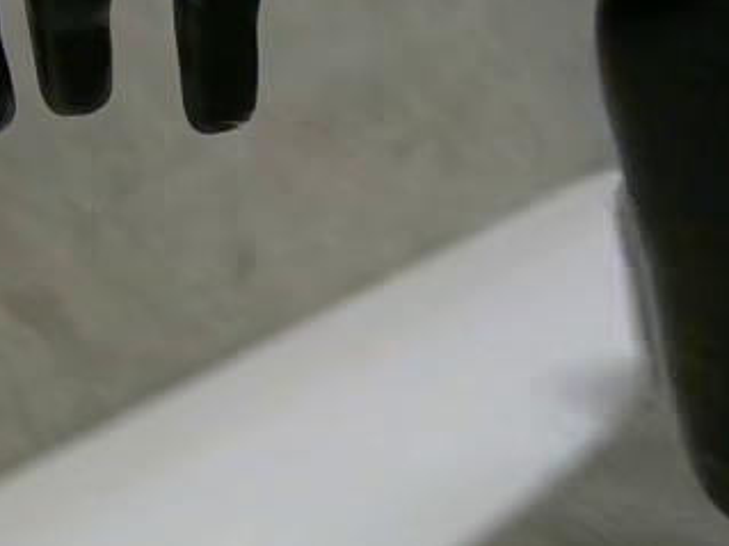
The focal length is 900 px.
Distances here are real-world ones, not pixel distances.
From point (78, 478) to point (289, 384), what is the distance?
161 millimetres

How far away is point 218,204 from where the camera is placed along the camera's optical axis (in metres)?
0.747

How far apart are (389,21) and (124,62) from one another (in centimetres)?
27.3

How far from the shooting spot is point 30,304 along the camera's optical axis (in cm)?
64.4

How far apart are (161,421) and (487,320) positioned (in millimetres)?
248

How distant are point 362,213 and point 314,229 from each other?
56mm

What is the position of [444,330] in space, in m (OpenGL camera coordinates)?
(0.056, -0.043, -0.662)

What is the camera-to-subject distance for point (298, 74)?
804 millimetres

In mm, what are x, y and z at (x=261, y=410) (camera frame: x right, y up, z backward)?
(-70, -93, -603)

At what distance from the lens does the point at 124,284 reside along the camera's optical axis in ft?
2.271

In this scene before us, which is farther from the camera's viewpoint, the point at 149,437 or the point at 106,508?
the point at 149,437

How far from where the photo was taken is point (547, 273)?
28.71 inches

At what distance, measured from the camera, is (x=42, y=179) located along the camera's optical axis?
2.154ft

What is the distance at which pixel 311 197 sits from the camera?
0.807 m

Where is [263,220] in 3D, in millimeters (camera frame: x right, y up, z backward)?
(-87, 44, -775)

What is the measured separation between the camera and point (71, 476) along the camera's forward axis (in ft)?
1.913

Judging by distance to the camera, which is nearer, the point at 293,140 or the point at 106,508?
the point at 106,508

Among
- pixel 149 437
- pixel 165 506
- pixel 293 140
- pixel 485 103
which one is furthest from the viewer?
pixel 485 103

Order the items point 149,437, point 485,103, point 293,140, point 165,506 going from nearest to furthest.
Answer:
1. point 165,506
2. point 149,437
3. point 293,140
4. point 485,103

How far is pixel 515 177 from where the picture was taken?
0.963 meters

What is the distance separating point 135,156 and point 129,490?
287 millimetres

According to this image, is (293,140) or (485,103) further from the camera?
(485,103)
